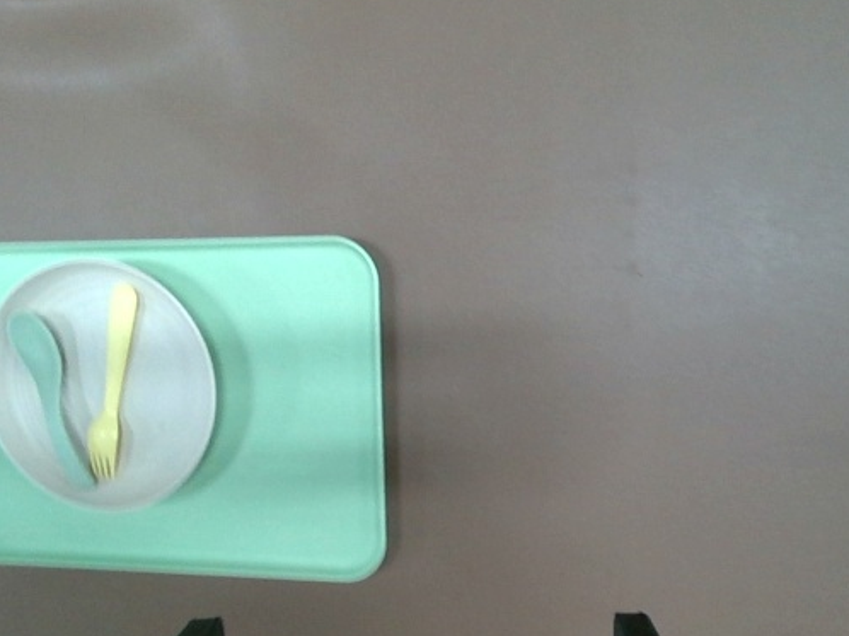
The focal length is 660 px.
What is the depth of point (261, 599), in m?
0.539
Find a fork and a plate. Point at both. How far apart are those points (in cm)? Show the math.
Fork: at (103, 444), depth: about 52.4 cm
Plate: at (171, 393), depth: about 52.0 cm
Difference in the image plane: about 7.0 cm
Depth difference = 52.4 - 52.0 = 0.4 cm
Total distance = sqrt(difference in the image plane^2 + depth difference^2) = sqrt(7.0^2 + 0.4^2) = 7.0 cm
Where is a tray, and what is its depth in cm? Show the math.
Pixel: (280, 502)
Edges: (151, 242), (158, 571)
Size in the image = sqrt((158 - 151)^2 + (571 - 242)^2) = 329 px
True size: about 26.8 cm
Distance = focal length * true size / size in the image = 660 * 26.8 / 329 = 53.8 cm
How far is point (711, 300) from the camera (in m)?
0.460
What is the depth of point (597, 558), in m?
0.497
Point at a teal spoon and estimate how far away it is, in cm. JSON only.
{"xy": [34, 341], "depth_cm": 51.6}
